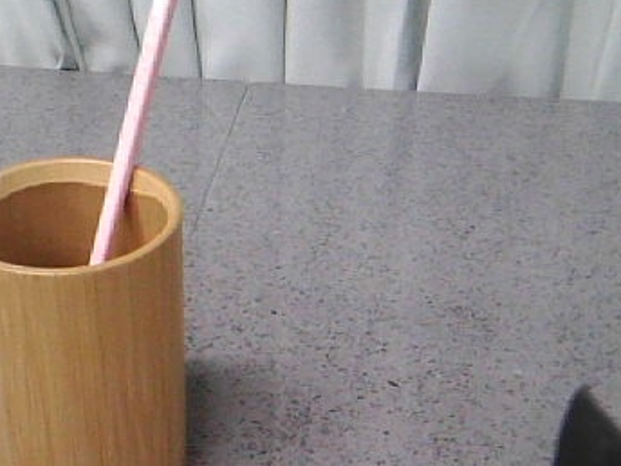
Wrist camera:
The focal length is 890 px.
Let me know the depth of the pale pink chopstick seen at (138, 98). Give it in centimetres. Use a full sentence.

From the viewpoint of this photo, the pale pink chopstick seen at (138, 98) is 32.2 cm away.

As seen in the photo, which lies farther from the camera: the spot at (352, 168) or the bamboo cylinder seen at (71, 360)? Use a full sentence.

Given the spot at (352, 168) and the bamboo cylinder seen at (71, 360), the farther one from the lens is the spot at (352, 168).

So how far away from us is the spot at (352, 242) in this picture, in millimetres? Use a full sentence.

The camera sees the spot at (352, 242) at a depth of 540 mm.

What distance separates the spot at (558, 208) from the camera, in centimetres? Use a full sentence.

In this image, the depth of the spot at (558, 208) is roughly 58.6 cm.

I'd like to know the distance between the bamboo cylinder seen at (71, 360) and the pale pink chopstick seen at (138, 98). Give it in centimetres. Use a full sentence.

A straight line from the bamboo cylinder seen at (71, 360) to the pale pink chopstick seen at (138, 98) would be 9.8 cm long.

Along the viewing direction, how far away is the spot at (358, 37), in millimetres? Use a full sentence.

The camera sees the spot at (358, 37) at a depth of 736 mm.

